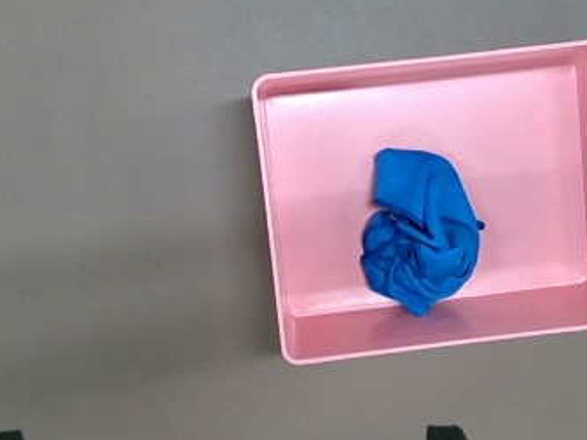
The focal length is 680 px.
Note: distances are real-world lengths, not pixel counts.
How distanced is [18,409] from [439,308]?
42.3 cm

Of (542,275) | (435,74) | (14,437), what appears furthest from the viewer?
(542,275)

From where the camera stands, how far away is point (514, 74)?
640 millimetres

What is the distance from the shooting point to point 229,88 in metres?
0.627

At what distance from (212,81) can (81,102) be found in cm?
12.4

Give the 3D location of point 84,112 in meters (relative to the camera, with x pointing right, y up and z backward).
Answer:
(-0.196, 0.101, -0.623)

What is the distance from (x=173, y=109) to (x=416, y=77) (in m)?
0.227

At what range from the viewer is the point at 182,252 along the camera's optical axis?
2.126ft

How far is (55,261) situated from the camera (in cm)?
64.2

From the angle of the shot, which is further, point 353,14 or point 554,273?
point 554,273

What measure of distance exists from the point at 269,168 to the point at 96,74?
0.602 ft

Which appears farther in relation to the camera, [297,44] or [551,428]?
[551,428]

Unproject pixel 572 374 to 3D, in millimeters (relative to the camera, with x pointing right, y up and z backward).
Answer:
(278, -154, -688)

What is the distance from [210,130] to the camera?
24.89 inches

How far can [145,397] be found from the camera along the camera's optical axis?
2.191 feet

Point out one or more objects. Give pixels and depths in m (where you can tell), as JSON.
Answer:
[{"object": "blue cloth wad", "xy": [421, 231], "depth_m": 0.609}, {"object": "pink bin", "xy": [282, 280]}]

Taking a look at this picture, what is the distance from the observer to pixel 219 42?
0.621 m

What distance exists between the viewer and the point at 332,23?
2.046 feet
